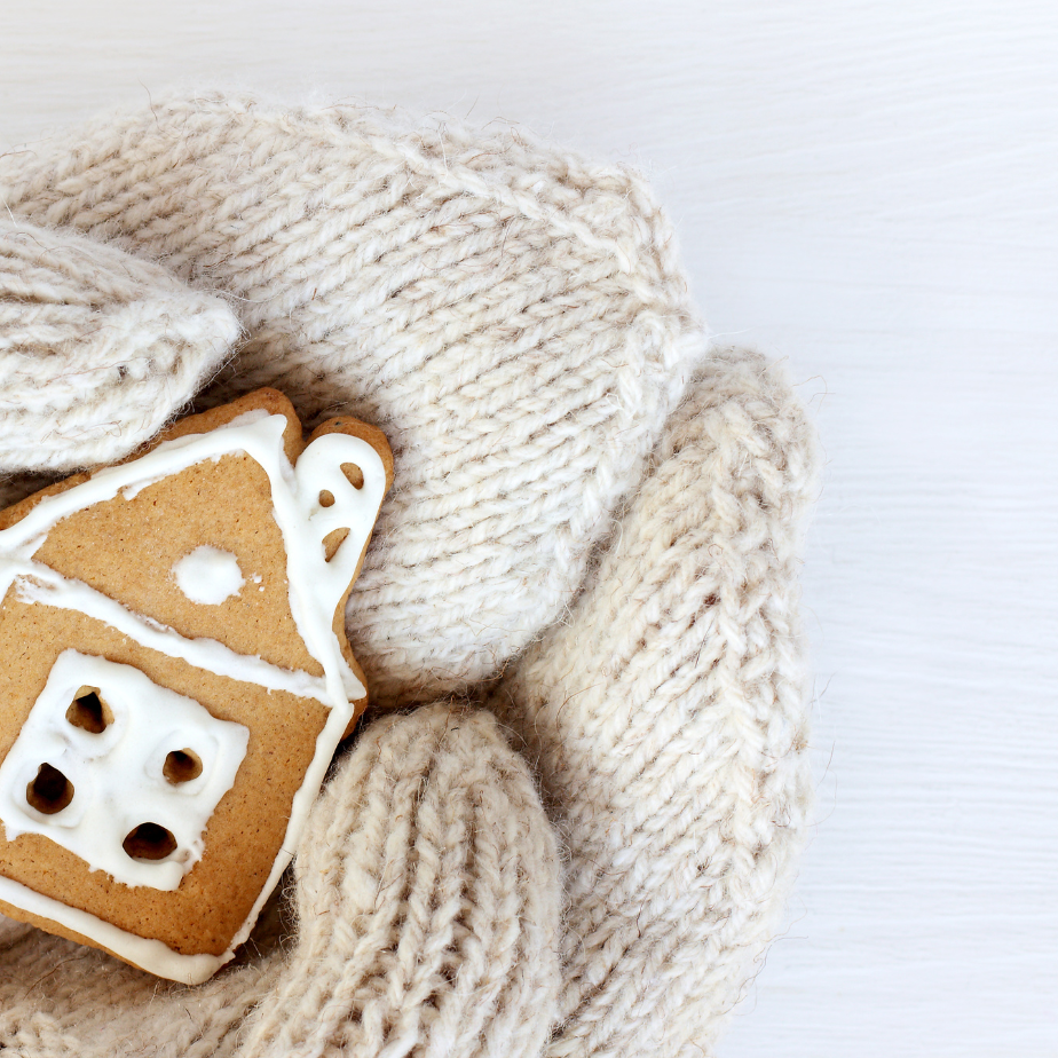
The knitted mitten near [408, 337] appears at a camera distance of 26 cm.
The gingerbread house cookie sits 27 cm from the camera.
The z-distance from the camera to the spot at pixel [391, 399] is 27 cm.
